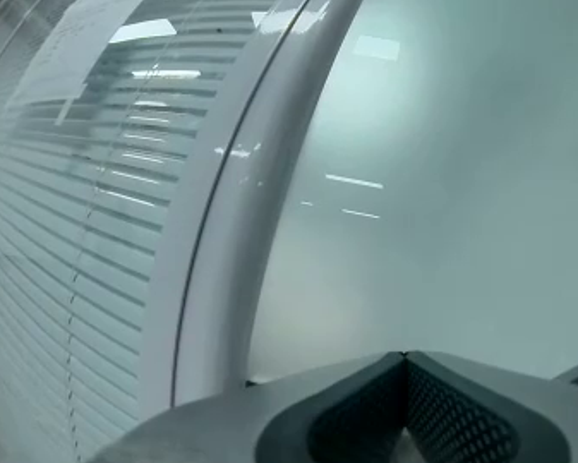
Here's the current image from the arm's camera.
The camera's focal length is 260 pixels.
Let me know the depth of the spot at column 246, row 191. Approximately 0.178 m
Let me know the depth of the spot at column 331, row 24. Approximately 0.190 m
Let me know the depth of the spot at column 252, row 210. Approximately 0.178 m
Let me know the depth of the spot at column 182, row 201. Approximately 0.194 m
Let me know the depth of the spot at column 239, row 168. Approximately 0.181 m
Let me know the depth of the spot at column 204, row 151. Approximately 0.194 m
